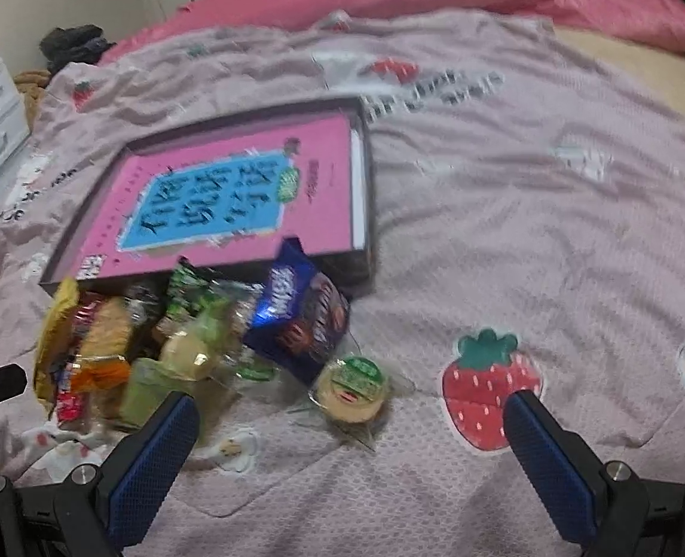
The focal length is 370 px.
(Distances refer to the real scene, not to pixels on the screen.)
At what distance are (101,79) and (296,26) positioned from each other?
42.4 centimetres

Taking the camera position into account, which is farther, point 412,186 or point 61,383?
point 412,186

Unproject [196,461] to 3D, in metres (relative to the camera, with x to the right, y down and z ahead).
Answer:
(-0.085, 0.105, 0.181)

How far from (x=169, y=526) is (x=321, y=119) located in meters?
0.39

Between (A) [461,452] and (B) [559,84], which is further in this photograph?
(B) [559,84]

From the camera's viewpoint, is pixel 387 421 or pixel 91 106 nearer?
pixel 387 421

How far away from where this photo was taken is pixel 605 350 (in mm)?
181

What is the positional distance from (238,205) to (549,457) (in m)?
0.30

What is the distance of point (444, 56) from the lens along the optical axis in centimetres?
43.8

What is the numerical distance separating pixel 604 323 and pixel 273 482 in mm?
220

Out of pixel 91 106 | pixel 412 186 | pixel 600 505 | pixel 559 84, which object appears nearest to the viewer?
pixel 600 505

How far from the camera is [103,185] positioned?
356 mm

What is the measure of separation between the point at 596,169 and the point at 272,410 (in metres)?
0.32

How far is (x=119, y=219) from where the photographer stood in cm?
33.6

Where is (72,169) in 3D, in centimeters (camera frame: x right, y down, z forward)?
(-39.4, -16.0, 41.0)

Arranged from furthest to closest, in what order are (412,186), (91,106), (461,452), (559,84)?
(91,106) > (559,84) > (412,186) > (461,452)

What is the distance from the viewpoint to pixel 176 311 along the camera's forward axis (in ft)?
0.73

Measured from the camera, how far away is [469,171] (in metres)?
0.29

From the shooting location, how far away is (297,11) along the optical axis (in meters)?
0.60

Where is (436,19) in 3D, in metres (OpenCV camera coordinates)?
(0.155, -0.444, 0.498)

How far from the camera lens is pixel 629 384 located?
163mm

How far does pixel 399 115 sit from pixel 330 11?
441 millimetres

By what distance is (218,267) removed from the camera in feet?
0.77
